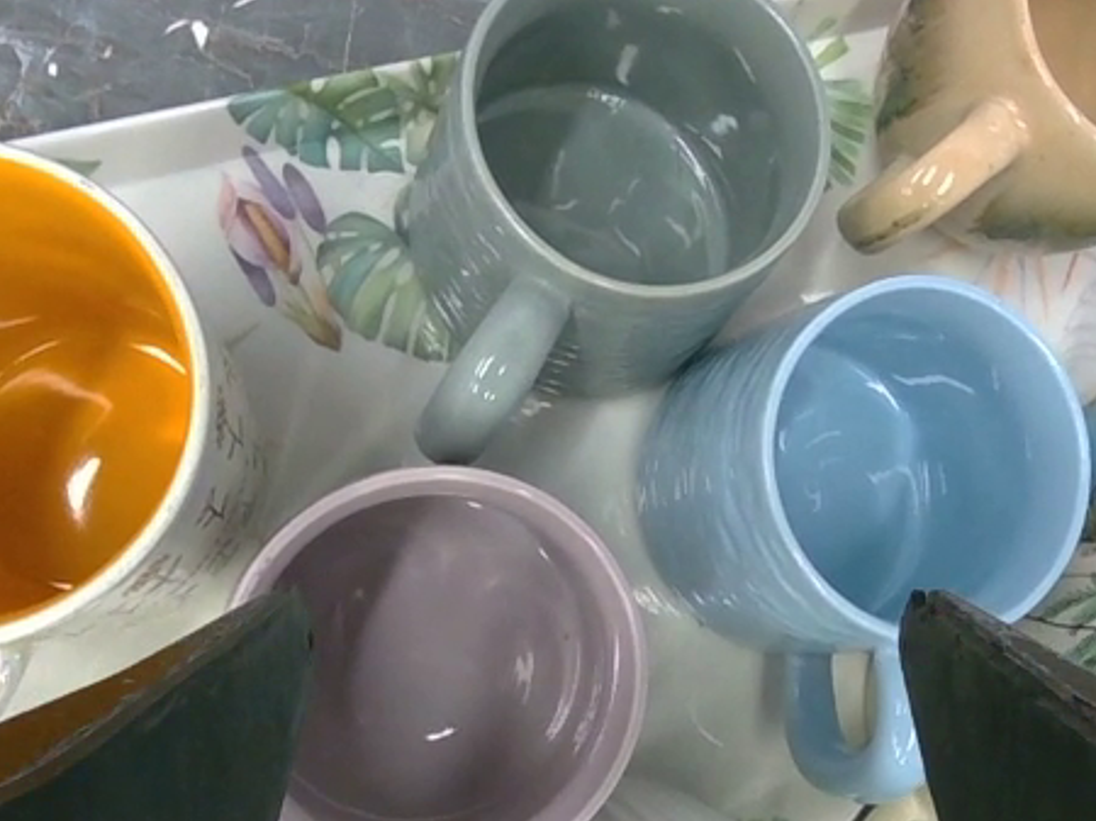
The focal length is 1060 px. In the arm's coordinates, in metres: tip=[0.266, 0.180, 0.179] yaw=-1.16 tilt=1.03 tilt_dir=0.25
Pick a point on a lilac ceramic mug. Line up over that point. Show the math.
Lilac ceramic mug: pixel (478, 690)
Where the gripper would land: (465, 617)
Offset right in the image ≈ 0.004 m
Offset up in the image ≈ -0.020 m
Image right, in the arm's axes = (cos(yaw), sin(yaw)) = (cos(-1.16), sin(-1.16)) = (0.399, -0.917)
Image up, in the arm's axes = (-sin(yaw), cos(yaw)) = (0.917, 0.399)
Move = offset right × image right + offset up × image up = 0.004 × (0.399, -0.917) + (-0.020) × (0.917, 0.399) = (-0.017, -0.012) m
Goal = tip + move = (0.266, 0.180) + (-0.017, -0.012) = (0.249, 0.168) m
Distance to move = √((-0.017)² + (-0.012)²) = 0.021 m
Lined up before moving (within 0.02 m)? 0.021 ≥ 0.02, so no
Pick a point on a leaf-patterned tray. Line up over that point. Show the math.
Leaf-patterned tray: pixel (256, 174)
Where the gripper would land: (465, 617)
Offset right in the image ≈ -0.063 m
Offset up in the image ≈ 0.130 m
Image right, in the arm's axes = (cos(yaw), sin(yaw)) = (cos(-1.16), sin(-1.16)) = (0.399, -0.917)
Image up, in the arm's axes = (-sin(yaw), cos(yaw)) = (0.917, 0.399)
Move = offset right × image right + offset up × image up = -0.063 × (0.399, -0.917) + 0.130 × (0.917, 0.399) = (0.094, 0.110) m
Goal = tip + move = (0.266, 0.180) + (0.094, 0.110) = (0.360, 0.290) m
Distance to move = √(0.094² + 0.110²) = 0.145 m
Lined up before moving (within 0.02 m)? 0.145 ≥ 0.02, so no
